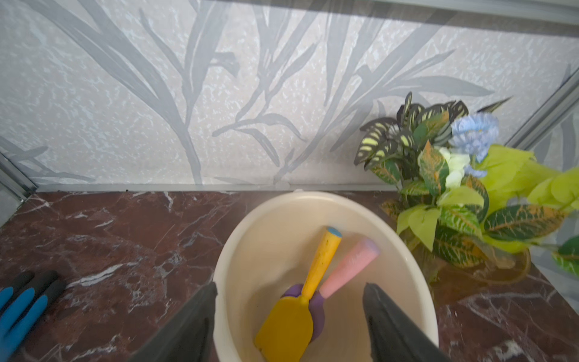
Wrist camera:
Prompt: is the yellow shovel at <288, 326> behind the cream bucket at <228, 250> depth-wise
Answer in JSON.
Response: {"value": true}

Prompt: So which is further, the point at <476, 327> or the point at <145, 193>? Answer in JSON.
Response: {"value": "point at <145, 193>"}

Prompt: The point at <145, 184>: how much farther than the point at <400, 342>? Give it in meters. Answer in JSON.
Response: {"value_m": 0.457}

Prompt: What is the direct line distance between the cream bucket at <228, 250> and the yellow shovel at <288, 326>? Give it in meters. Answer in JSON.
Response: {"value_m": 0.154}

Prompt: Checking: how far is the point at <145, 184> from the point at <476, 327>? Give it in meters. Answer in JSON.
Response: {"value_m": 0.752}

